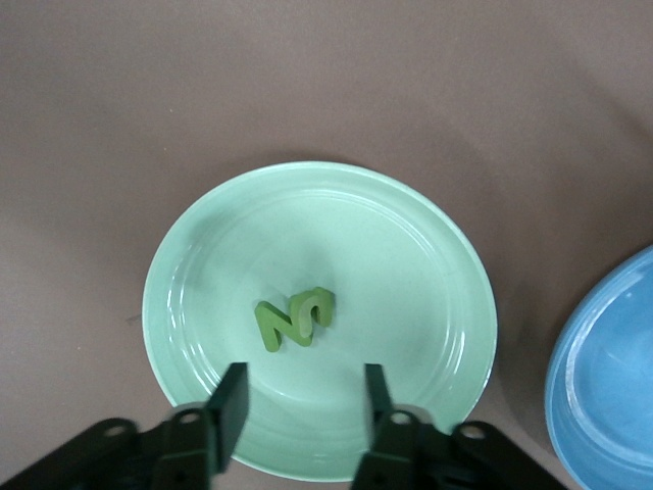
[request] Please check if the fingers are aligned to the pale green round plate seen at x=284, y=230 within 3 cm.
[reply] no
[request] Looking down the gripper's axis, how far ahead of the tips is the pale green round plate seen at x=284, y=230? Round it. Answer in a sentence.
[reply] Depth-wise, along the approach, the pale green round plate seen at x=284, y=230 lies in front of the fingers by 6 cm.
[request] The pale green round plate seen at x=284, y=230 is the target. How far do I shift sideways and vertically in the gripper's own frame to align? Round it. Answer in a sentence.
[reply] The alignment correction needed for the pale green round plate seen at x=284, y=230 in the end effector's frame is 2 cm to the left and 7 cm up.
